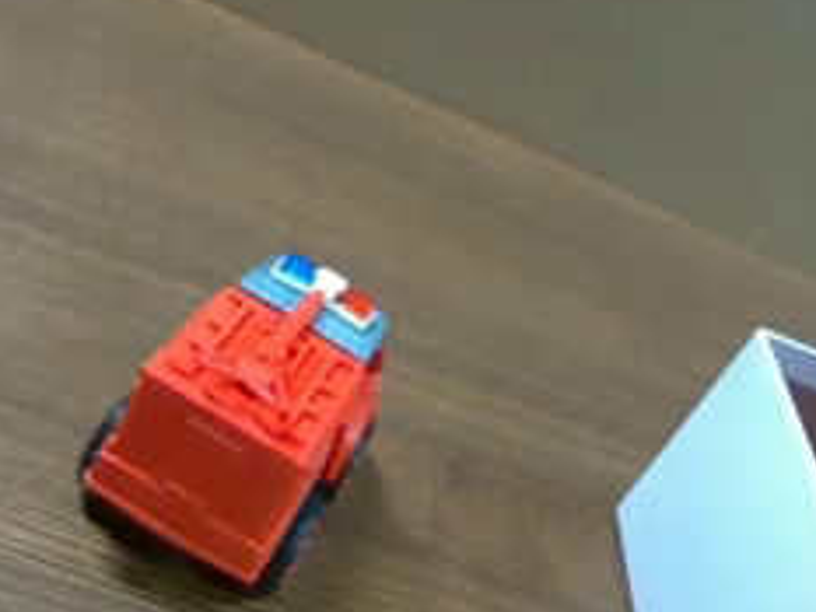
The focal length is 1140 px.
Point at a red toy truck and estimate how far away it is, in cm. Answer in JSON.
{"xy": [225, 445], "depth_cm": 27.0}
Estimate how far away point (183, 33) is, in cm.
56.1
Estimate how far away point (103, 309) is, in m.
0.38
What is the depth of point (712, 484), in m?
0.36
